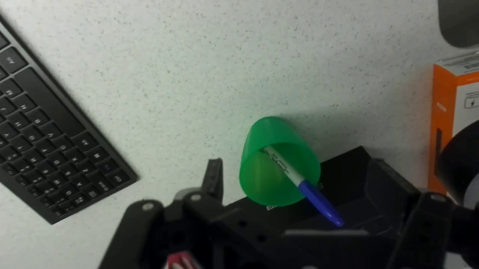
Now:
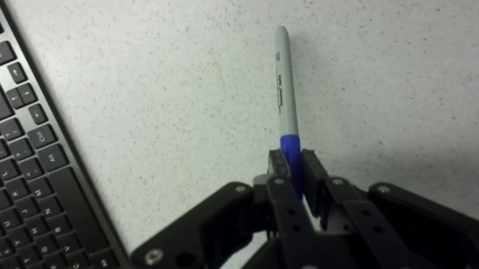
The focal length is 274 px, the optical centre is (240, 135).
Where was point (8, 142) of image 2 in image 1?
out of view
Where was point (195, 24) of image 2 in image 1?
out of view
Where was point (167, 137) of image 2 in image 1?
[110, 31]
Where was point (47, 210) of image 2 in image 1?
[22, 107]
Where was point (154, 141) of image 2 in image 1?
[99, 36]
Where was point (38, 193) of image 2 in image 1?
[9, 93]
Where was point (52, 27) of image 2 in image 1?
out of view
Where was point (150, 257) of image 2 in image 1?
on the gripper
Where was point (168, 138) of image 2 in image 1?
[111, 31]
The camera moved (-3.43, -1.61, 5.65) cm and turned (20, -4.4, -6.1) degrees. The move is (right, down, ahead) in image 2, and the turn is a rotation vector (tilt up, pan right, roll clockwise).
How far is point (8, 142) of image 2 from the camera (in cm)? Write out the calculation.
In image 1: out of view, so can't triangulate
Estimated depth: about 23.8 cm
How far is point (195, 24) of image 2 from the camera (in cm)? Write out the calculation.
In image 1: out of view, so can't triangulate
Estimated depth: about 22.2 cm
